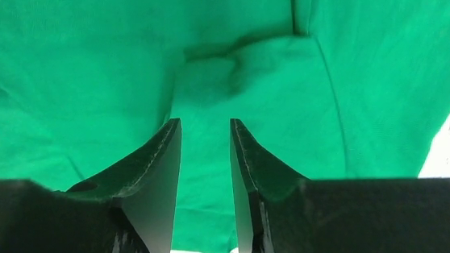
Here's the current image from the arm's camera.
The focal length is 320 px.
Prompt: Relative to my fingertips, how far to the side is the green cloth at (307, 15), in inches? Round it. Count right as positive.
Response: +2

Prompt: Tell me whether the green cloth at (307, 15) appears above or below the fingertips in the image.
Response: above

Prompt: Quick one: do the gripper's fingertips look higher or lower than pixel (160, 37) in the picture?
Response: lower

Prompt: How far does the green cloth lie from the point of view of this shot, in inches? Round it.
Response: 7

